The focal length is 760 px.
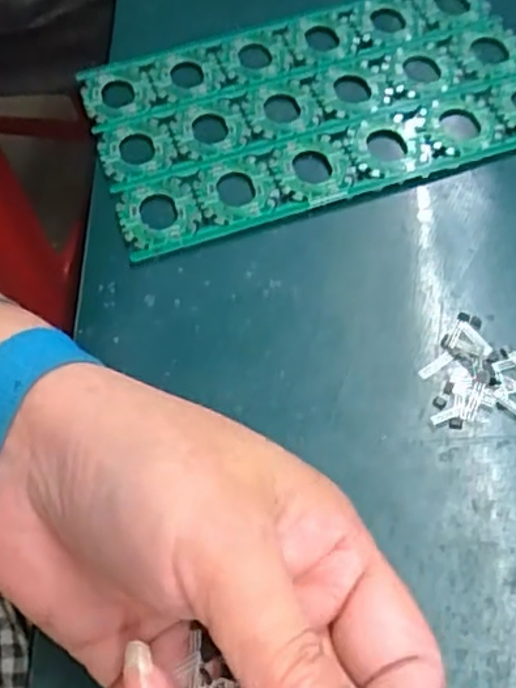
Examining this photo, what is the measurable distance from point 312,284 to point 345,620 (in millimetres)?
147

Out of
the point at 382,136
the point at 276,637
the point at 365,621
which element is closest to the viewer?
the point at 276,637

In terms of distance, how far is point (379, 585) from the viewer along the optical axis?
0.185m

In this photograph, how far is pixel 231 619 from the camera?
16.0 cm

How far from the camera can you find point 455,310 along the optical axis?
291 mm

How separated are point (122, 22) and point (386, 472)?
0.333m

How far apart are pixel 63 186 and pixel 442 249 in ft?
3.976

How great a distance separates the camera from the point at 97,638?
0.195 metres

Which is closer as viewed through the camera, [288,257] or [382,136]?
[288,257]

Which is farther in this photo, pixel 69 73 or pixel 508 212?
pixel 69 73

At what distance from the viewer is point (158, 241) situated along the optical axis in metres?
0.312

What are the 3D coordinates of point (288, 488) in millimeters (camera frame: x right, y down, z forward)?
(7, 35, 186)

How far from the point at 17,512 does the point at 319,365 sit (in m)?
0.129

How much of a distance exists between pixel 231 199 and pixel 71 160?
1.135 meters

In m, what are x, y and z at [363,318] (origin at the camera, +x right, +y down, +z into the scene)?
(0.040, -0.010, 0.292)

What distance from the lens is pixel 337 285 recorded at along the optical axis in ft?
0.980

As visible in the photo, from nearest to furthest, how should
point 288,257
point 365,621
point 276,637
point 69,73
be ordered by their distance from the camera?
1. point 276,637
2. point 365,621
3. point 288,257
4. point 69,73

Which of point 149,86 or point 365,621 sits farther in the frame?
point 149,86

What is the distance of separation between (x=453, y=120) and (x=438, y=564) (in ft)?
0.661

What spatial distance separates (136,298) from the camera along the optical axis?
0.299 meters

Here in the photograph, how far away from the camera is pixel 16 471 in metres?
0.186

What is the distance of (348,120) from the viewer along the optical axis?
347 millimetres

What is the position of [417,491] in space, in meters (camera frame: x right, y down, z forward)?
(0.052, 0.048, 0.253)
